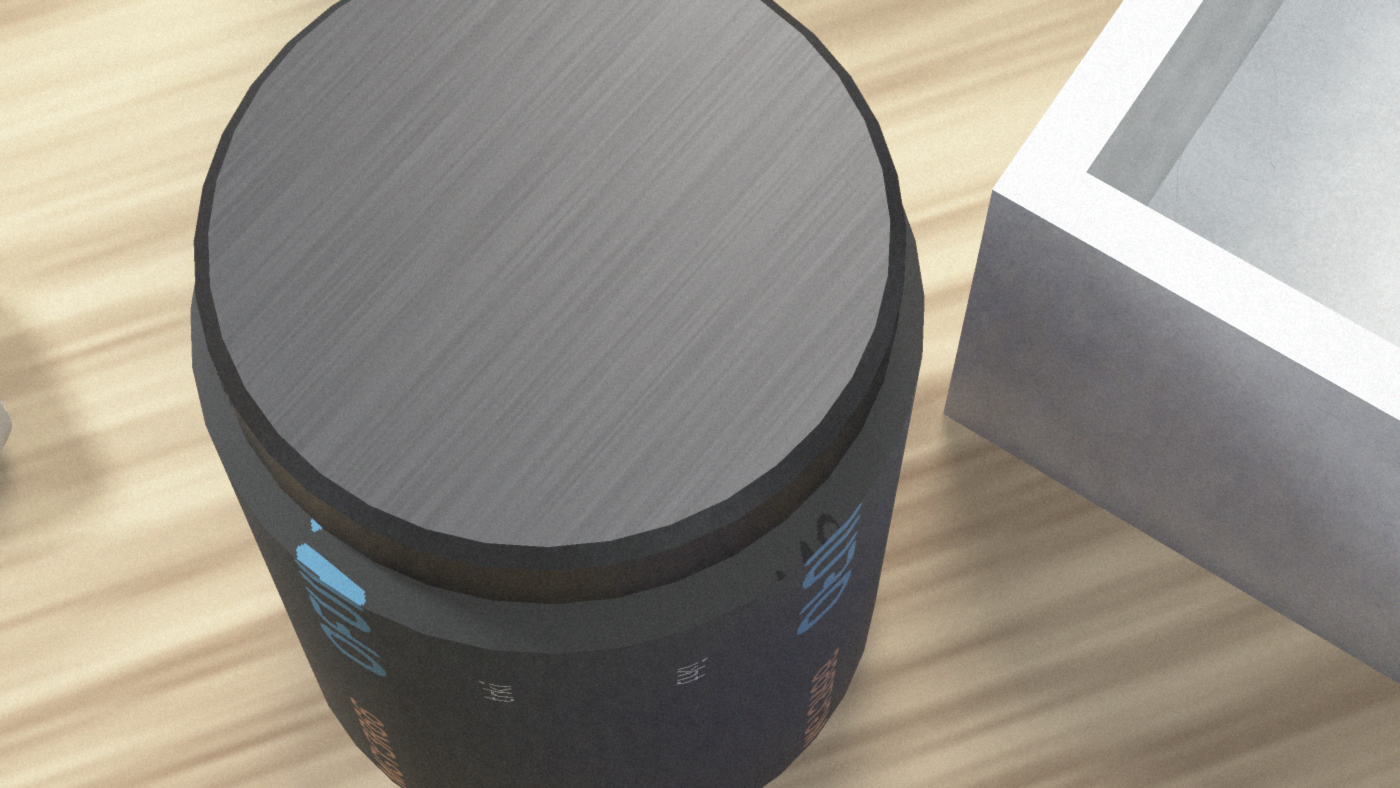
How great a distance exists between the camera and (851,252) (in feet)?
0.97

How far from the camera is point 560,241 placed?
0.974 feet

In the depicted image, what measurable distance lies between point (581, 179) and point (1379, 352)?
10.9 centimetres

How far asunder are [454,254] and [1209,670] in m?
0.16

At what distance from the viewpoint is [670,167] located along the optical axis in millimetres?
301

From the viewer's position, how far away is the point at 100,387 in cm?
41.7

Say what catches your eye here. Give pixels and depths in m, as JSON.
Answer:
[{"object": "jar", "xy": [563, 380], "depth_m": 0.290}]

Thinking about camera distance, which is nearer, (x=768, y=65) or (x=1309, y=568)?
(x=768, y=65)

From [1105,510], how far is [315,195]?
0.520ft

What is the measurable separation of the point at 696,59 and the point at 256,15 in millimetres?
159

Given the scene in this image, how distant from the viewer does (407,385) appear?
290 millimetres

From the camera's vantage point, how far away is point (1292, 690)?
1.301 ft

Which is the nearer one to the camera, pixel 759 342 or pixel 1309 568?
pixel 759 342

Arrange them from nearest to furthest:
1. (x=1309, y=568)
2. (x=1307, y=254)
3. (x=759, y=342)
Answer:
(x=759, y=342)
(x=1309, y=568)
(x=1307, y=254)

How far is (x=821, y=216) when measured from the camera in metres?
0.30

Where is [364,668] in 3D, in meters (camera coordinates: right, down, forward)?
(-0.042, 0.034, 0.328)

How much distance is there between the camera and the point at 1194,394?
36.0cm

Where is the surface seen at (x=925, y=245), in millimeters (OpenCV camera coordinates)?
(37, -24, 427)
